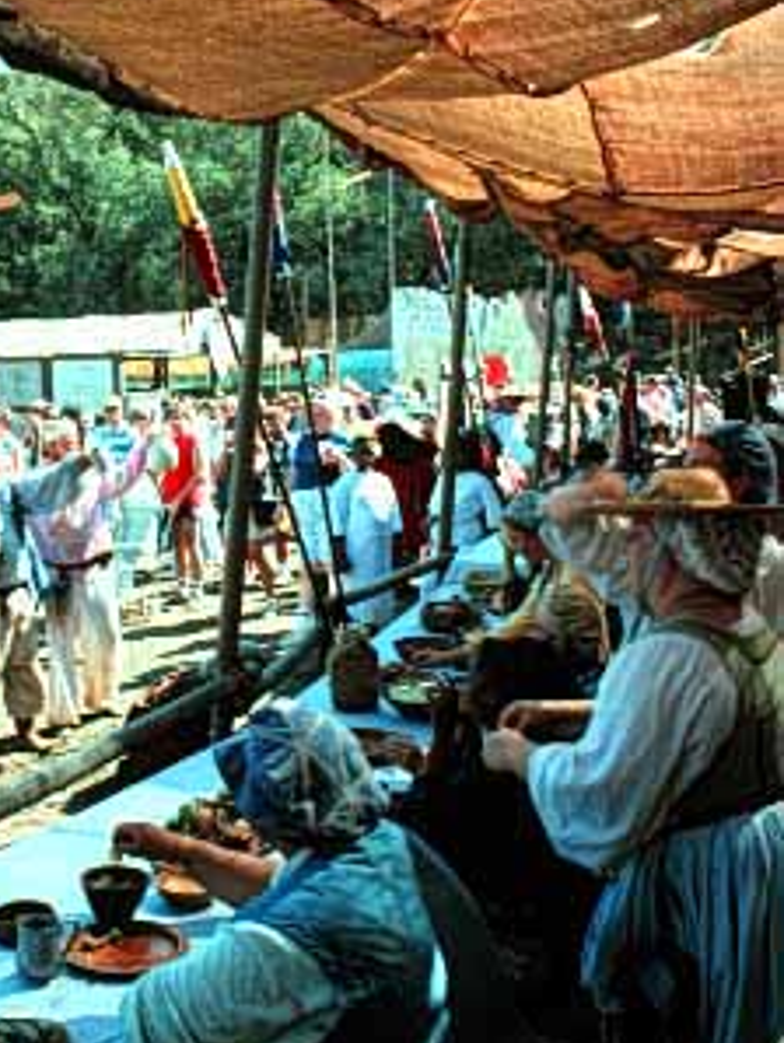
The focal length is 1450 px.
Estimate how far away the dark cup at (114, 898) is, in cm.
331.1
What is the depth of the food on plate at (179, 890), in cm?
354.9
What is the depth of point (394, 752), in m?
4.75
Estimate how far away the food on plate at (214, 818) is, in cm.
384.6
